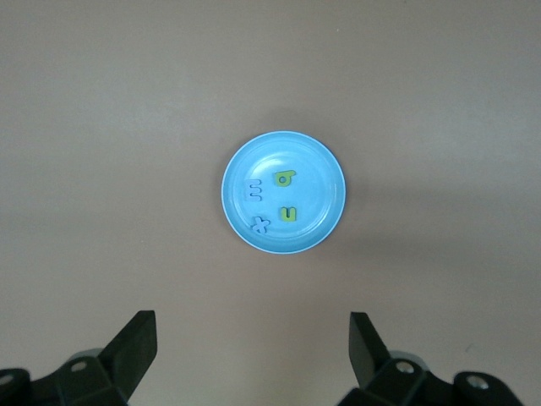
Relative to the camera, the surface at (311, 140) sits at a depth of 20.3 in.
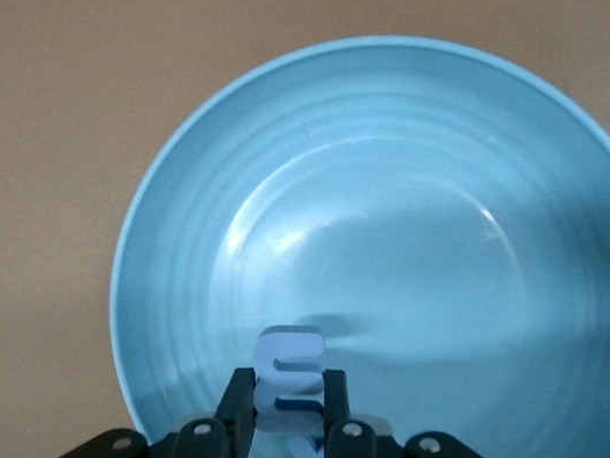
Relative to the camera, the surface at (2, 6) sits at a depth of 8.3 in.
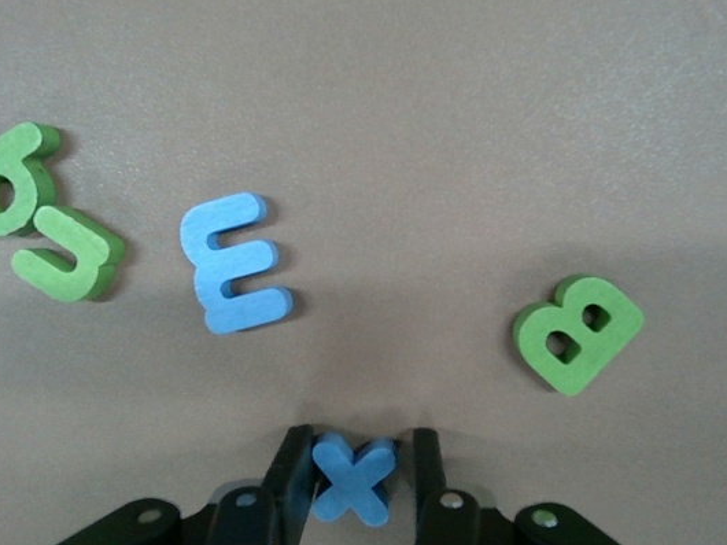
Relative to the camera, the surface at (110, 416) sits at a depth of 6.4 in.
